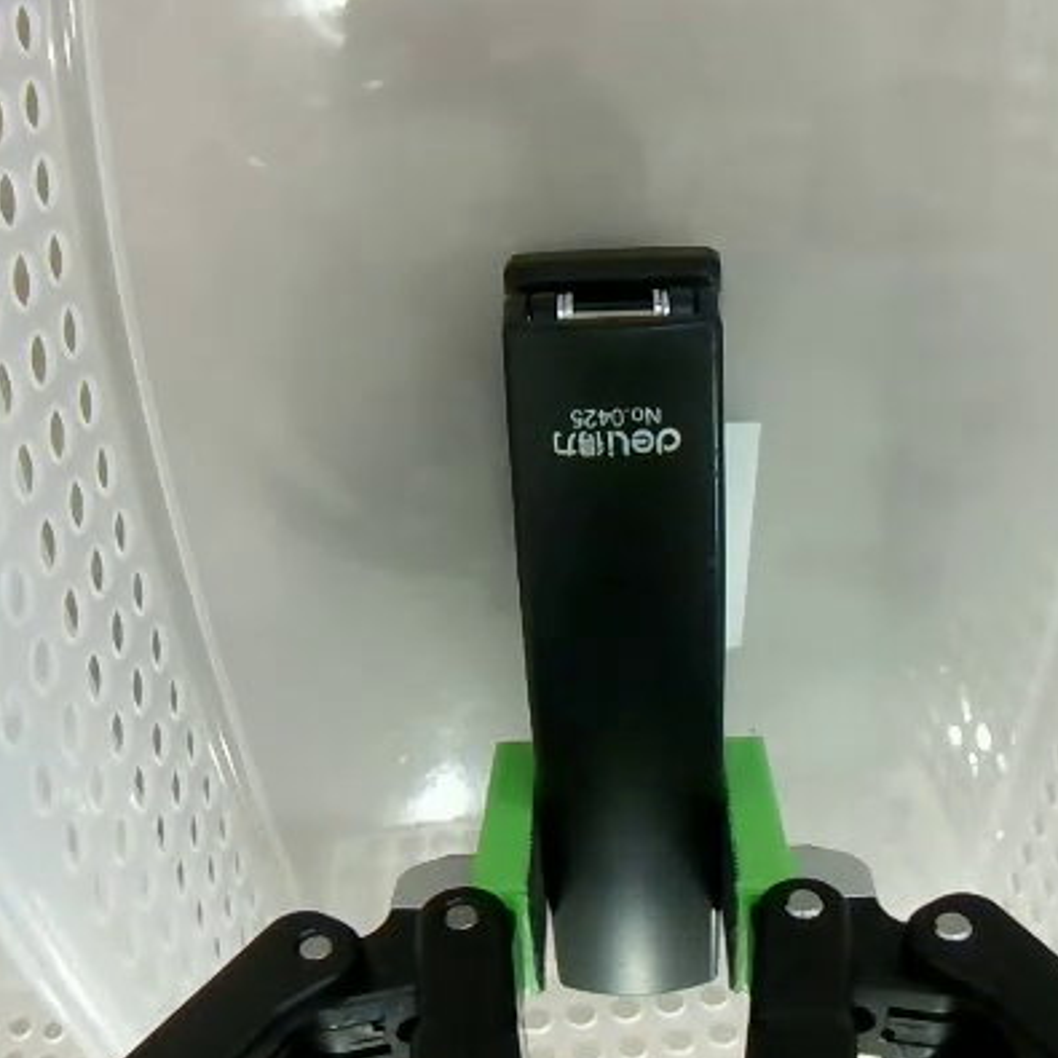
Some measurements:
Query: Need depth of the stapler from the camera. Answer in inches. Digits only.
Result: 5.3
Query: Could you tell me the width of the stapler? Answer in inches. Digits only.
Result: 1.1
